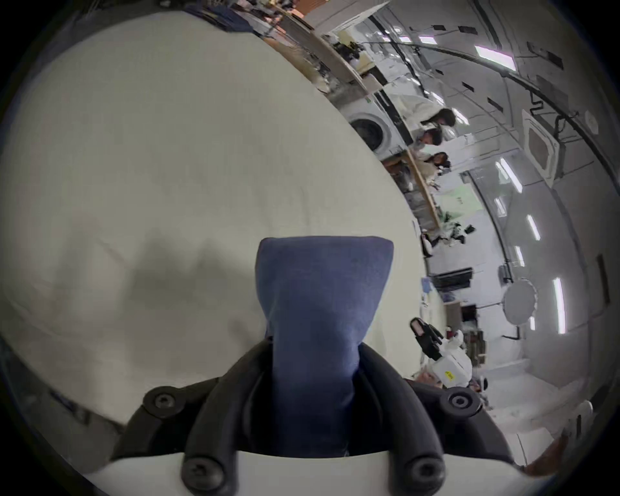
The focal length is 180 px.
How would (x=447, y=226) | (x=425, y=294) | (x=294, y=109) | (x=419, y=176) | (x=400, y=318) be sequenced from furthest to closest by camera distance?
(x=447, y=226)
(x=419, y=176)
(x=425, y=294)
(x=400, y=318)
(x=294, y=109)

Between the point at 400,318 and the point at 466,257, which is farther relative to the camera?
the point at 466,257

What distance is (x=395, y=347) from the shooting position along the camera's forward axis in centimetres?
51.7

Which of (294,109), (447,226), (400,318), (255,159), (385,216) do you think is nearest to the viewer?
(255,159)

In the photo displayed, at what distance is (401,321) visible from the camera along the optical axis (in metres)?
0.598

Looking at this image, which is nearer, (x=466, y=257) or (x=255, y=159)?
(x=255, y=159)

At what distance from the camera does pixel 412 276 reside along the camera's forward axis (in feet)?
2.770

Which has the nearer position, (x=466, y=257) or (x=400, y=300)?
(x=400, y=300)

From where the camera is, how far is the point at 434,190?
13.251 feet

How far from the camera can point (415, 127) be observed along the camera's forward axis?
1183 mm

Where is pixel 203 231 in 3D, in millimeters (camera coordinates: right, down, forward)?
(-124, -20, 190)

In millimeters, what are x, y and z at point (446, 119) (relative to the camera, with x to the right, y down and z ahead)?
(1404, -1337, 1238)

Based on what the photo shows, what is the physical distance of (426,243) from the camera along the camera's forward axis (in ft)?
12.284

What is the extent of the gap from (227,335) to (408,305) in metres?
0.738

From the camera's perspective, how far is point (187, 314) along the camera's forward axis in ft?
0.509

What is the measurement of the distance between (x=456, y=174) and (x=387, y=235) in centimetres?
736.7

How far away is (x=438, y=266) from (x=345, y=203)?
525.5 cm

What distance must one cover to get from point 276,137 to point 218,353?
1.247 ft

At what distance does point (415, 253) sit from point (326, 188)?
883 millimetres

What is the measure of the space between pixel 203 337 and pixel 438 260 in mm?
5595

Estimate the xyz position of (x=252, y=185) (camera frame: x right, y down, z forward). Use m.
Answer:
(-0.086, -0.094, 0.258)

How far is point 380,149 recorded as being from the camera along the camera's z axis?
138.8cm

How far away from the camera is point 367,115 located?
111.4 cm
